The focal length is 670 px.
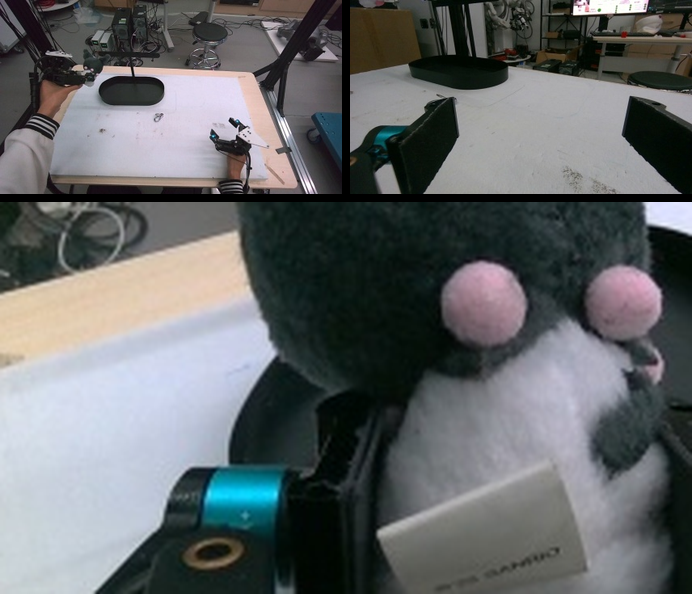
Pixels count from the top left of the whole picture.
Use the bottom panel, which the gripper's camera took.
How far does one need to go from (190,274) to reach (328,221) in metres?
0.362

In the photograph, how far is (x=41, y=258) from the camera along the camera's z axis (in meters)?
1.268

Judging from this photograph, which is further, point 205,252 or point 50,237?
point 50,237

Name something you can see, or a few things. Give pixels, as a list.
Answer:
- dark grey plush mouse toy (464, 330)

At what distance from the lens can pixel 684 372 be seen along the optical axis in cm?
34.1

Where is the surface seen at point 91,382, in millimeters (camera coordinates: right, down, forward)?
(-125, -8, 351)

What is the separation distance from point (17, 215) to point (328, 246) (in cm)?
143.7

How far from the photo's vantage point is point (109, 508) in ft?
1.024

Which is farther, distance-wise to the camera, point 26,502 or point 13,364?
point 13,364

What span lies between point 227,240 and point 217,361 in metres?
0.109

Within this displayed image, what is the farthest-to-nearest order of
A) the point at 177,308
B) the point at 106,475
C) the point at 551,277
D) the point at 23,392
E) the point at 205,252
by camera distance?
the point at 205,252
the point at 177,308
the point at 23,392
the point at 106,475
the point at 551,277

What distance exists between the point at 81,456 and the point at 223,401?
0.225 ft

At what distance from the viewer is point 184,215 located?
4.505 ft

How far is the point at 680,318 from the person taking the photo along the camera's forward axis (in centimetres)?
36.3

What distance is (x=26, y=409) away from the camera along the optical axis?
13.50 inches

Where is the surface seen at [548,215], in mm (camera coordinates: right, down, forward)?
(21, -19, 68)

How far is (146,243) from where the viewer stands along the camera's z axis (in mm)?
1331

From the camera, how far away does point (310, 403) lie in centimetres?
33.3
